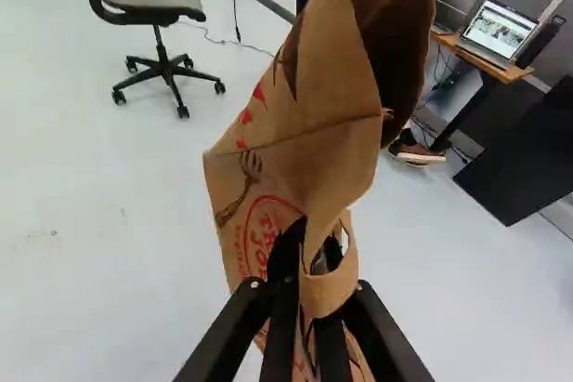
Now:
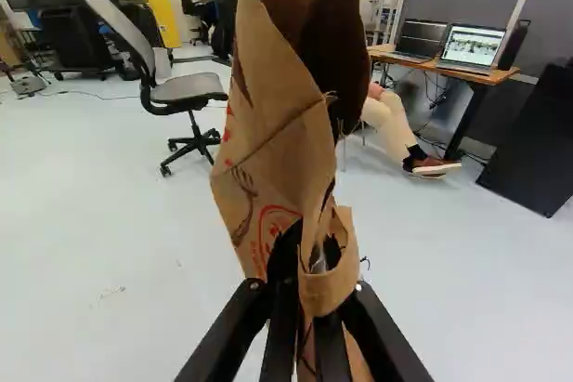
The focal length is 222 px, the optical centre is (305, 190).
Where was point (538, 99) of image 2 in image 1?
[541, 110]
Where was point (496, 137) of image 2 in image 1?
[488, 137]
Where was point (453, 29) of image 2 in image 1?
[485, 4]
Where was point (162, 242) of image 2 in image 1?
[106, 185]
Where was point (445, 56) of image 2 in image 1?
[467, 34]
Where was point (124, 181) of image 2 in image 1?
[67, 101]
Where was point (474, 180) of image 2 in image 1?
[451, 176]
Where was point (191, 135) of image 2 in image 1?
[155, 57]
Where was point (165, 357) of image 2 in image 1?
[97, 315]
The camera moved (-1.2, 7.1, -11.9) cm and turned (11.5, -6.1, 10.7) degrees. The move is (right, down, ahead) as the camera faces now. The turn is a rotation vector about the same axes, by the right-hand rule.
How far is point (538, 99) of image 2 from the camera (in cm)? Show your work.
Same point in image 1: (541, 110)
Lens distortion: too large to triangulate
Estimated depth: about 124.0 cm
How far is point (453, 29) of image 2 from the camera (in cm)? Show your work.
Same point in image 1: (485, 4)
Lens distortion: too large to triangulate
Estimated depth: about 132.4 cm
